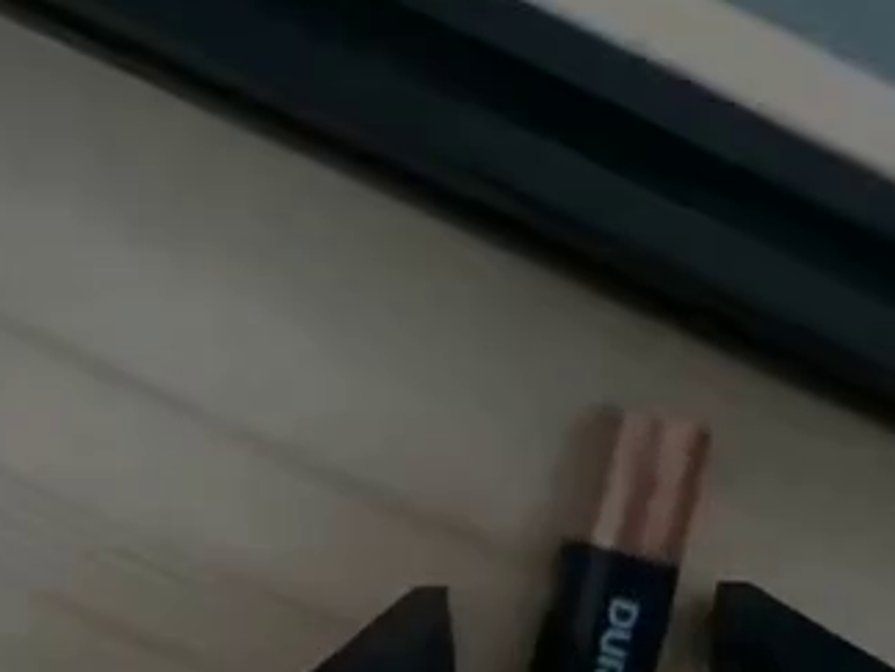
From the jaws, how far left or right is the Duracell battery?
0.003 metres to the right.
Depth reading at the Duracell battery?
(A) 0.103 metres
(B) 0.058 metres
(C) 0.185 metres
A
